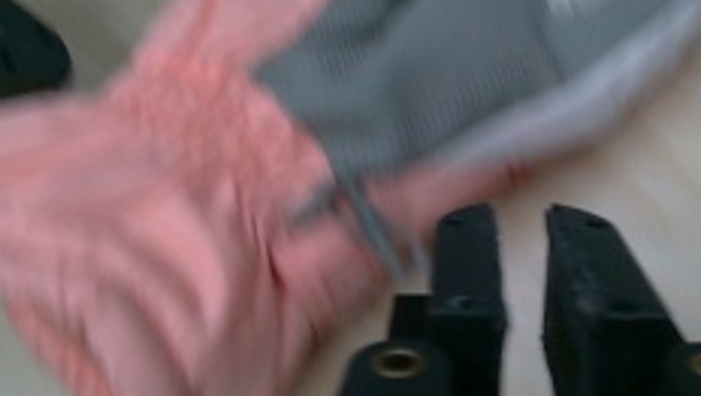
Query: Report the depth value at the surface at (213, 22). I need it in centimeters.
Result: 15 centimeters
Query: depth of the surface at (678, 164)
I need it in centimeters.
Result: 16 centimeters
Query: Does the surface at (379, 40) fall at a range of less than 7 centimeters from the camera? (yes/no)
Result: no
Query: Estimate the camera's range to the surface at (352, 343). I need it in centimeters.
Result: 15 centimeters
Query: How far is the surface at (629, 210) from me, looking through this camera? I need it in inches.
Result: 6 inches
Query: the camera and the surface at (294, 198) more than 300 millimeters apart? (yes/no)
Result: no
